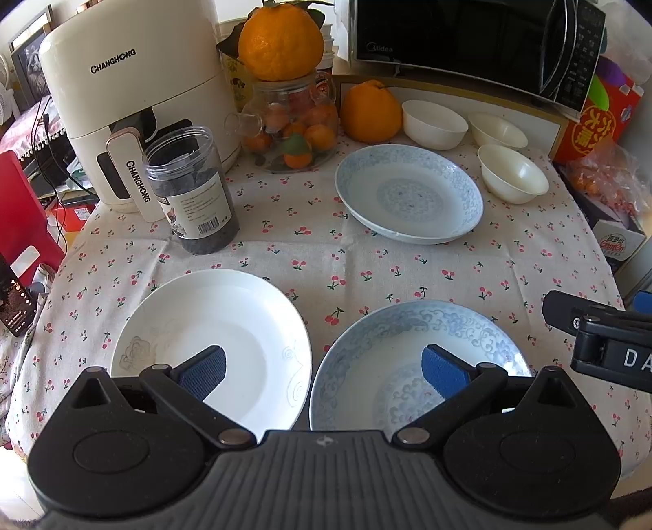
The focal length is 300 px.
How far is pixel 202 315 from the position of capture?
26.3 centimetres

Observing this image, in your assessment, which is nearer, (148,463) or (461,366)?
(148,463)

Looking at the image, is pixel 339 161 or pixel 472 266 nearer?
pixel 472 266

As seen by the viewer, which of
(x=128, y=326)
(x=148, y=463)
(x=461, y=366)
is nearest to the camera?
(x=148, y=463)

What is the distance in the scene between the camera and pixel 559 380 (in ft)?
0.23

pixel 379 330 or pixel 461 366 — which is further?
pixel 379 330

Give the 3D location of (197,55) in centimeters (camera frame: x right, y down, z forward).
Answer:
(-13.9, -24.4, 24.7)

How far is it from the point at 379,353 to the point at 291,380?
0.235 feet

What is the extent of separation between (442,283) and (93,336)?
36.6 cm

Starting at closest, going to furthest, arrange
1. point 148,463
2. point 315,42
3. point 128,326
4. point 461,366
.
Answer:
point 148,463
point 461,366
point 128,326
point 315,42

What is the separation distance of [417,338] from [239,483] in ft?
0.71

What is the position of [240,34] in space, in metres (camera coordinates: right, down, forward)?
(-0.092, -0.267, 0.246)

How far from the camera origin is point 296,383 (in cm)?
20.9

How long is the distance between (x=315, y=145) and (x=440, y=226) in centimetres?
19.2

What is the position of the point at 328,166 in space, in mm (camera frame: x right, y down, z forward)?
(7, -148, 387)

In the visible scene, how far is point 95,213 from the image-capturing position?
36.3cm

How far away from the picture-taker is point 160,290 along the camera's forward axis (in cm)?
24.9

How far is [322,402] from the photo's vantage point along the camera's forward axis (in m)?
0.20

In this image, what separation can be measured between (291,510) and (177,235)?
30.4cm

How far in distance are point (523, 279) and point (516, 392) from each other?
259 millimetres

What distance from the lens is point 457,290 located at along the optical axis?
0.909ft

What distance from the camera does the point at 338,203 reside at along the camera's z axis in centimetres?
34.4

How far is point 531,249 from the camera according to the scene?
30.9 centimetres
